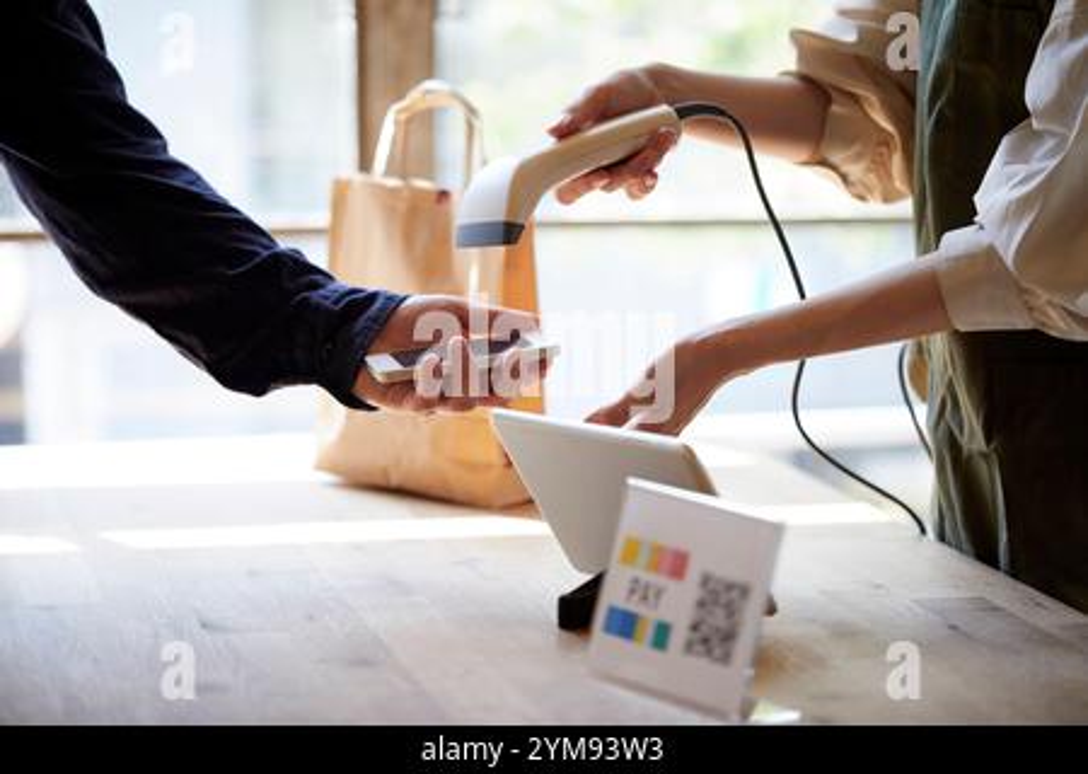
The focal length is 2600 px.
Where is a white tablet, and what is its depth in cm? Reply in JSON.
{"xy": [591, 475], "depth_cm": 193.3}
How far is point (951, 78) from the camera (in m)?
2.13
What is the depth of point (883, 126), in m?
2.35
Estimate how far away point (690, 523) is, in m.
1.71
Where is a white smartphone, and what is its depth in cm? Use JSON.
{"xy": [477, 351], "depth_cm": 213.9}
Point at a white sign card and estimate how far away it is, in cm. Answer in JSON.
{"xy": [685, 596], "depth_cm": 170.1}
